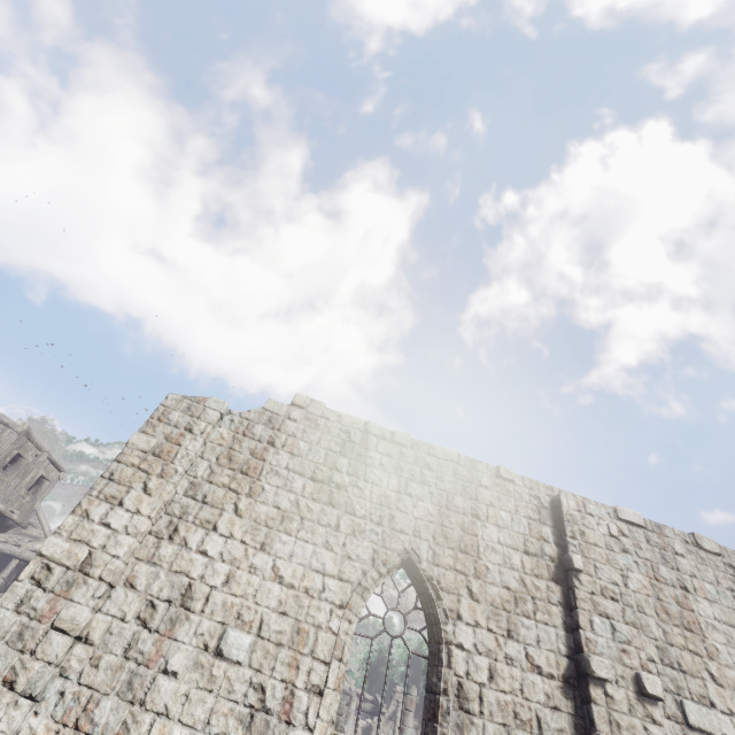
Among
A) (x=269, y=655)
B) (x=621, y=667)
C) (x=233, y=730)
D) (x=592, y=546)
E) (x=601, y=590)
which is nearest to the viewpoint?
(x=233, y=730)

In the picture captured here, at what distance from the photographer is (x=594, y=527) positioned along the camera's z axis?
862 cm

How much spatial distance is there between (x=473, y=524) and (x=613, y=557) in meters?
3.19

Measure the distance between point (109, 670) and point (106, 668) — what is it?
0.05m

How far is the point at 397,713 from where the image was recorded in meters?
26.1

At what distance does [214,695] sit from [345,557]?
284 cm

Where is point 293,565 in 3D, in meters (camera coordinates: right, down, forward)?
(-1.42, 3.79, 7.04)

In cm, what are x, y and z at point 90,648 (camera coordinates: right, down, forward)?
(-427, 432, 566)

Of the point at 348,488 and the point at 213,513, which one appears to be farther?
the point at 348,488

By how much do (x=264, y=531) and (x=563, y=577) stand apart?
6.42 metres

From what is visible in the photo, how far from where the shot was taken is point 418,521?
26.5 ft

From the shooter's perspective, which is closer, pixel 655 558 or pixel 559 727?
pixel 559 727

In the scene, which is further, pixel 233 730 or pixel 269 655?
pixel 269 655

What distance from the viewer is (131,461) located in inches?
287

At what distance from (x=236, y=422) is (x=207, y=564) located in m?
3.05

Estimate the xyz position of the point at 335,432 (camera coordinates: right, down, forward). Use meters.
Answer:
(-0.79, 1.62, 9.20)

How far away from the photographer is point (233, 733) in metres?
5.43

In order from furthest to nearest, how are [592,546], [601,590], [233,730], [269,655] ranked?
[592,546] > [601,590] > [269,655] > [233,730]

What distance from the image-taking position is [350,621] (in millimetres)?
6680

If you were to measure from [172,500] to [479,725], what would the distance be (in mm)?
6686

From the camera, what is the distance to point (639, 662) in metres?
6.88

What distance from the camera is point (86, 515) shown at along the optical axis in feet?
21.4

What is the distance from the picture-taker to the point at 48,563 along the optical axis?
19.6 feet
